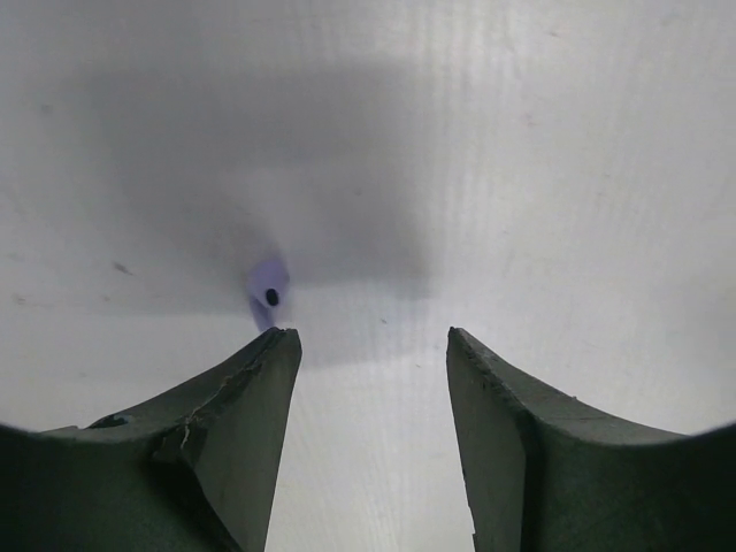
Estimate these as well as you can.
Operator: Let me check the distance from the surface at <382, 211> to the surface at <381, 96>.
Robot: It comes to 3.4 cm.
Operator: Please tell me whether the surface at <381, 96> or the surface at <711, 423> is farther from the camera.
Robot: It's the surface at <711, 423>.
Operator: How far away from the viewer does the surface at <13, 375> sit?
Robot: 15.9 cm, roughly.
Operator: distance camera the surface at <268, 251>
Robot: Looks like 14.5 cm.
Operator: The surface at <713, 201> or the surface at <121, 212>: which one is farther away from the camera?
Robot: The farther one is the surface at <713, 201>.
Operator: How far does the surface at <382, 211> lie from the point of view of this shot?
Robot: Depth: 14.2 cm.
